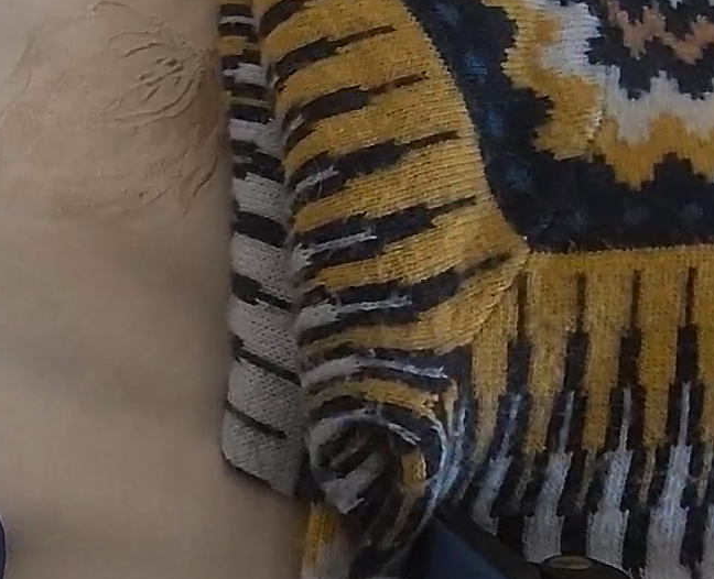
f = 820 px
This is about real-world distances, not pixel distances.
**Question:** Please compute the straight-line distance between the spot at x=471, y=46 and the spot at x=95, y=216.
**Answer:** roughly 8.1cm

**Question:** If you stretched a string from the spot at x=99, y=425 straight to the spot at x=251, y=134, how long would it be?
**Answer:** roughly 6.5cm

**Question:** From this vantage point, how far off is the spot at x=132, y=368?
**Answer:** roughly 14.9cm

